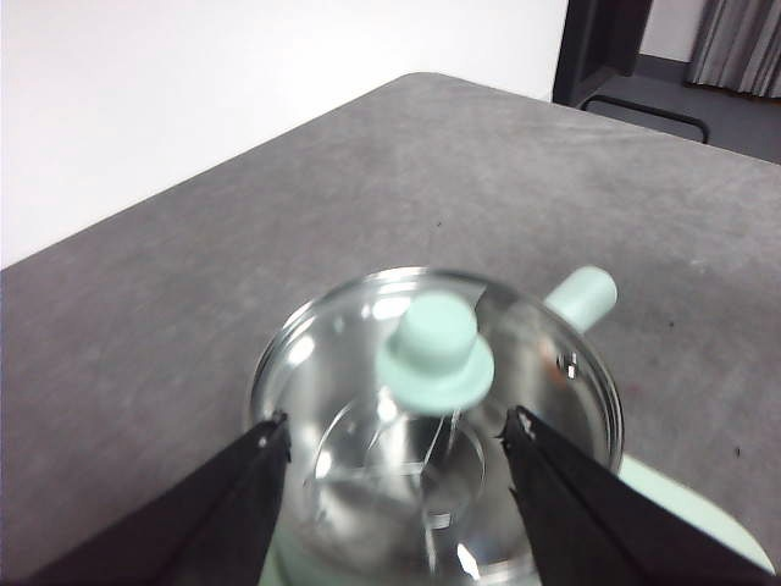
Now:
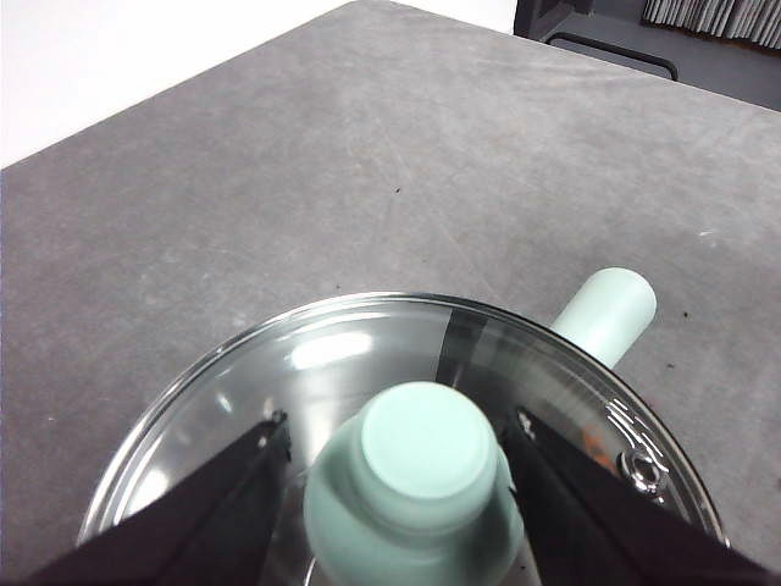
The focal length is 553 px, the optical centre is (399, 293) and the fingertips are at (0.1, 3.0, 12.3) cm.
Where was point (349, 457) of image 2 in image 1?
[400, 331]
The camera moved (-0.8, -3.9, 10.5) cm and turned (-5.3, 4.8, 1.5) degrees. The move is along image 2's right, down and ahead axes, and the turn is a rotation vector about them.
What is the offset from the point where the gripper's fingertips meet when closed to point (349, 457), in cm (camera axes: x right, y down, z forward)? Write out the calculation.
Same point in image 1: (400, 331)
Lens distortion: small
Without the rotation = (400, 331) rotated by (5.3, -4.8, -1.5) degrees = (354, 280)
Shift in y = 280 − 457 = -177 px
Pixels from centre = 280 − 293 = -13 px
Depth = (focal length × move down − pixels from centre × move ahead) / shift = (553 × (-3.9) − (-13) × 10.5) / (-177) = (-2156.7 − (-136.5)) / (-177) = -2020.2 / (-177) = 11.4 cm
Right of the camera = (x − centre x) × depth / focal length = (349 − 399) × 11.4 / 553 = -1.0 cm
Down from the camera = (y − centre y) × depth / focal length = (457 − 293) × 11.4 / 553 = 3.4 cm
From the fingertips = (right, down, depth) − fingertips = (-1.0, 3.4, 11.4) − (0.1, 3.0, 12.3) = (-1.1, 0.4, -0.9) cm
Would closing now pinch that exact spot? yes
